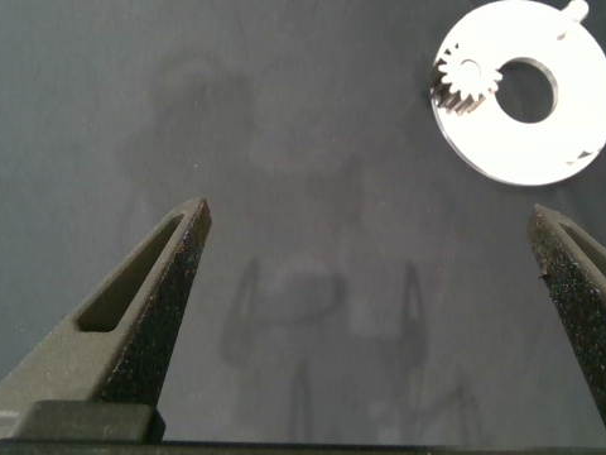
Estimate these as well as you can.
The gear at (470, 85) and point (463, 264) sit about 11.9 centimetres from each other.
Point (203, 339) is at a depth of 26.4 centimetres.
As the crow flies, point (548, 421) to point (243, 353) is 21.0 centimetres.
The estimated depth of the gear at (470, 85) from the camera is 25.7 centimetres.
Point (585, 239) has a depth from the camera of 10.1 centimetres.
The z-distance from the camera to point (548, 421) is 26.3 centimetres.
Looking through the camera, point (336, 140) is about 28.1 centimetres away.
